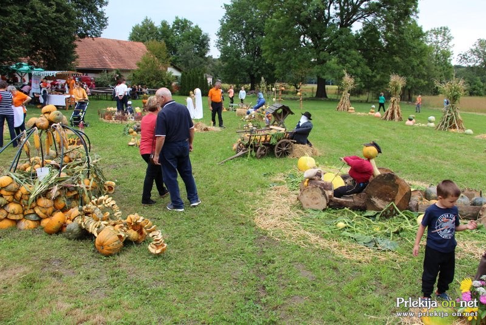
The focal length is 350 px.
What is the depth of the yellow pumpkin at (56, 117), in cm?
514.8
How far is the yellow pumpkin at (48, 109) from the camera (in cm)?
528.1
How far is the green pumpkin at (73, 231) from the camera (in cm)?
436.3
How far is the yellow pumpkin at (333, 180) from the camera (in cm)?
601.2
